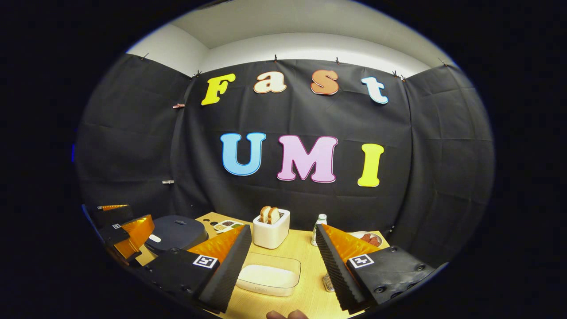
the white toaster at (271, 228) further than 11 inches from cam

yes

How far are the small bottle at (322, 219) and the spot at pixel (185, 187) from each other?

They're about 39.0 inches apart.

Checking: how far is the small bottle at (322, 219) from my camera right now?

Its depth is about 24.1 inches.

